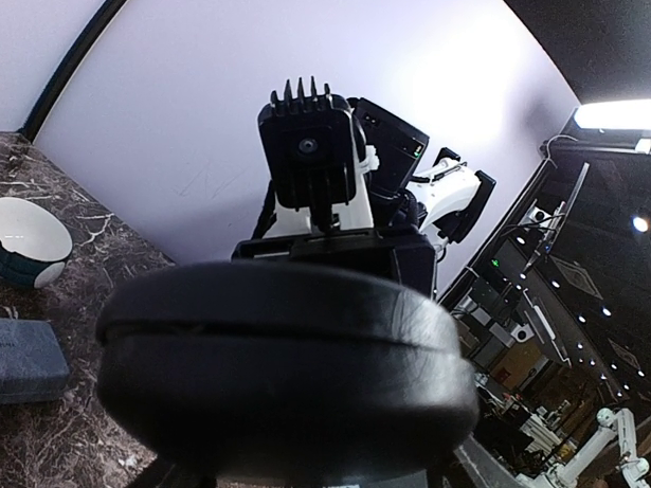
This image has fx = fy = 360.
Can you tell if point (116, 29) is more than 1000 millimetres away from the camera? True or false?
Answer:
False
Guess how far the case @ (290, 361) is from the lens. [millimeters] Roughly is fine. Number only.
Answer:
48
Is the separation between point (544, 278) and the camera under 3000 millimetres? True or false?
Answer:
False
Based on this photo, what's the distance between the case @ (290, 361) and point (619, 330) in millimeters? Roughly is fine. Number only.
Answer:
5085
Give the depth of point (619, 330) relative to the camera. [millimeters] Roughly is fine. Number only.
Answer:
3406
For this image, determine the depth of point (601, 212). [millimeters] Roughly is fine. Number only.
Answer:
2899
